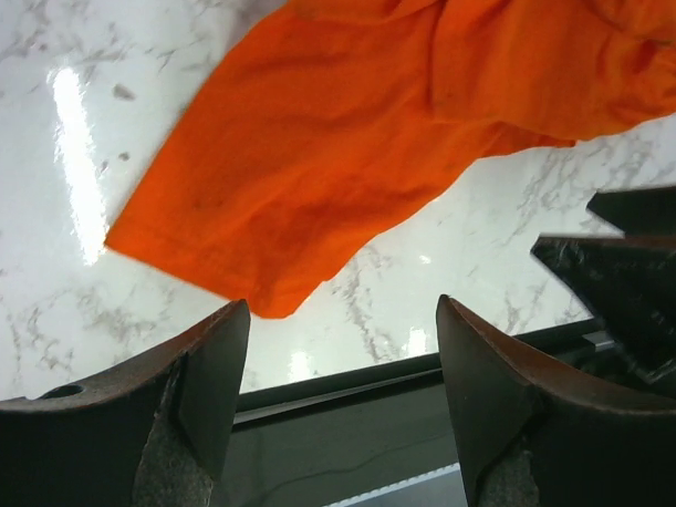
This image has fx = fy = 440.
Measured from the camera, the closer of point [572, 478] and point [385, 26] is point [572, 478].
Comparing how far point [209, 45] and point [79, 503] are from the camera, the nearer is point [79, 503].
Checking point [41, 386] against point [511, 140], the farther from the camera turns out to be point [511, 140].
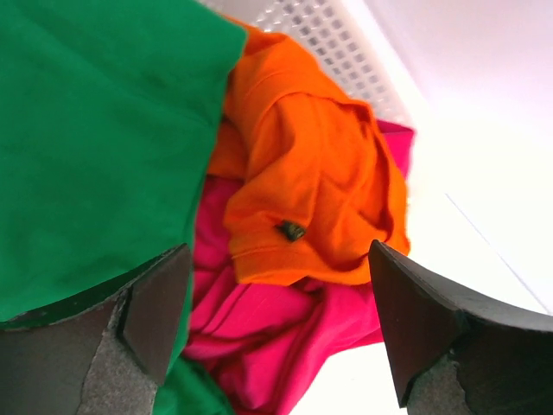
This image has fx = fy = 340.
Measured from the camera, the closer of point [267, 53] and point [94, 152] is point [94, 152].
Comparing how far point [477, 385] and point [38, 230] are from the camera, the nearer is point [477, 385].
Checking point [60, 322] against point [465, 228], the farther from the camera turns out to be point [465, 228].
